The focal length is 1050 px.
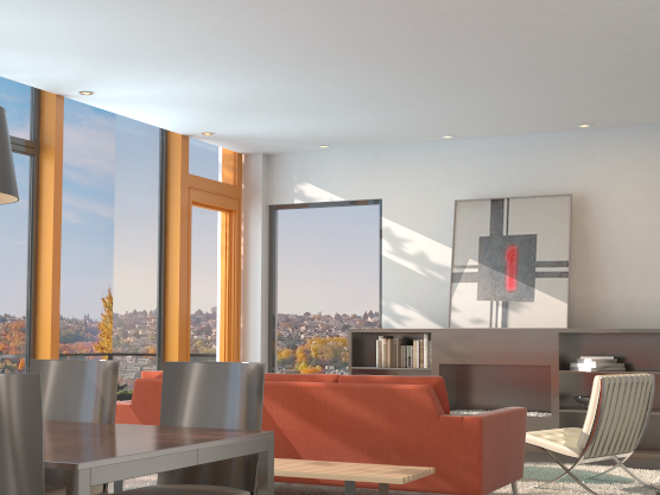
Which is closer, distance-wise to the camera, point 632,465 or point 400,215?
point 632,465

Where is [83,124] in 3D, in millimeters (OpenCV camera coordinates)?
(-2265, -1134, 9714)

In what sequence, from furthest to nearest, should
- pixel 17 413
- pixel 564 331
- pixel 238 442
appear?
pixel 564 331 > pixel 238 442 > pixel 17 413

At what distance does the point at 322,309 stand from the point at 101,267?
2.78 m

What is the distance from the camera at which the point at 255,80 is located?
28.1 ft

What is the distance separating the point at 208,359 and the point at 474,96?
423 centimetres

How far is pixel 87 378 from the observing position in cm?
462

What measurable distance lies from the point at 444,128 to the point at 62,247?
3.88 metres

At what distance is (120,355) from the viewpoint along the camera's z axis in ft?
33.1

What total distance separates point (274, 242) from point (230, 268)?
23.9 inches

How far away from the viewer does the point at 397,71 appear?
27.1ft

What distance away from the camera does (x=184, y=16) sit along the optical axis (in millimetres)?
6865

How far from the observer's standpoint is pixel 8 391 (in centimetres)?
287

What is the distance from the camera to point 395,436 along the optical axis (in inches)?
237

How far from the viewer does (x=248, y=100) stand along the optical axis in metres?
9.27

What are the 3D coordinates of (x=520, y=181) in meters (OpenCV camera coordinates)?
(1.94, -0.68, 10.77)

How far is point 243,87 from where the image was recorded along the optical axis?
8.80 m

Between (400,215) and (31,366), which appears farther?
(400,215)

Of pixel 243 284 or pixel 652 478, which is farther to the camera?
pixel 243 284

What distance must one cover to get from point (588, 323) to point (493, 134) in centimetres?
213

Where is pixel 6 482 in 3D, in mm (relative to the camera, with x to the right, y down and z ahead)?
(-888, 645, 2874)

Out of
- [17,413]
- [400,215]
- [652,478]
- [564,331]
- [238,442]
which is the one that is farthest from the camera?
[400,215]

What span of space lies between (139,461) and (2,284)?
231 inches
